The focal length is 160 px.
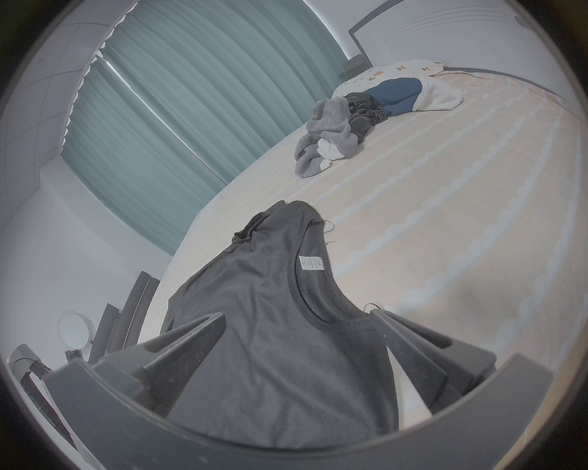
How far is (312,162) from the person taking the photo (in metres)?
0.396

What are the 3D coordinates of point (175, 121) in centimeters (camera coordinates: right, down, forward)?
(-111.2, -107.7, 107.7)

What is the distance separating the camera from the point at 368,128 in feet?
1.155

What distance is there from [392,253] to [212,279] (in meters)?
0.373

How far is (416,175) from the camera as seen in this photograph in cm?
19.1

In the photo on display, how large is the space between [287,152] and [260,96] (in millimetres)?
949

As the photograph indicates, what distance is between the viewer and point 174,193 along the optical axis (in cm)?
154.2

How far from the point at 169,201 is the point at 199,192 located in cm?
45.6

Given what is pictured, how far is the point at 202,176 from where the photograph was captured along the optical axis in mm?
1483

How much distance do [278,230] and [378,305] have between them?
8.58 inches

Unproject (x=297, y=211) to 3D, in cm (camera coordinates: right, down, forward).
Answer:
(0.7, -4.4, 29.4)

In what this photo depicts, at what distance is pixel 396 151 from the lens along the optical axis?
0.246 meters

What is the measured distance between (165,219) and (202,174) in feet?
2.910

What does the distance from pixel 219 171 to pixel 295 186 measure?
143.4 centimetres

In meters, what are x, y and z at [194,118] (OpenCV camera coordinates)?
(-0.919, -1.083, 1.104)

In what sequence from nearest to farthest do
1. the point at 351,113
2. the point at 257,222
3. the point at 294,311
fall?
the point at 294,311, the point at 257,222, the point at 351,113

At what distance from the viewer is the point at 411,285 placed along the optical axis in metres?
0.125

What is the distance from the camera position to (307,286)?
19.3 cm

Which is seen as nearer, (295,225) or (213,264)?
(295,225)

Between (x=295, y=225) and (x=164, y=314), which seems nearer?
(x=295, y=225)

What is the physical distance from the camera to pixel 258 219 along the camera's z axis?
0.334 meters

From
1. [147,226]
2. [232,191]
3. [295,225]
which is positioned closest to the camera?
[295,225]
